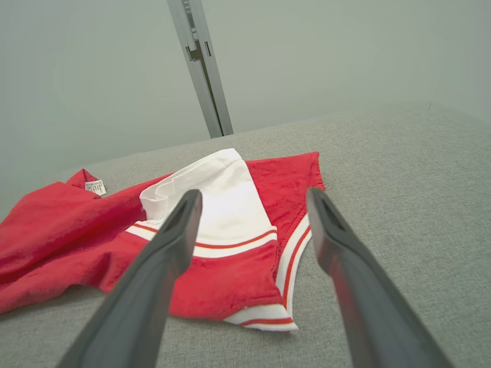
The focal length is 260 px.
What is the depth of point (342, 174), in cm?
31.0
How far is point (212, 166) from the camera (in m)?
0.29
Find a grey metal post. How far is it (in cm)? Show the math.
Position in the image: (198, 64)
Edge pixels: (186, 62), (214, 55)
Apparent size = √((214 - 186)² + (62 - 55)²) = 29 px
Real size ≈ 7.6 cm
Distance = focal length × real size / apparent size = 260 × 7.6 / 29 = 68.1 cm
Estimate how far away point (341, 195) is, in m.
0.28
